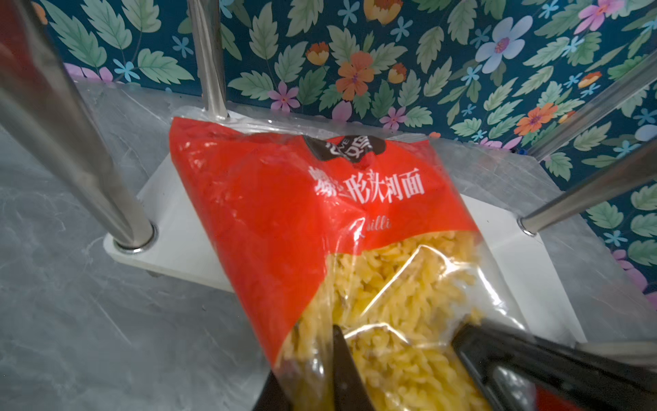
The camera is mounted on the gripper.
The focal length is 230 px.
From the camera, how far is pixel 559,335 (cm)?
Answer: Around 25.3 centimeters.
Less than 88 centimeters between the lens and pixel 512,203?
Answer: Yes.
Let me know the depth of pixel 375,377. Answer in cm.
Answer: Around 9.8 centimeters.
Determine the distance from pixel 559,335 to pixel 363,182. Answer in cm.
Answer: Around 31.7 centimeters.
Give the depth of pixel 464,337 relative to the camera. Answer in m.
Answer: Around 0.101 meters.
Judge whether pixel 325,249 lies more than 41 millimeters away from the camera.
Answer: Yes.
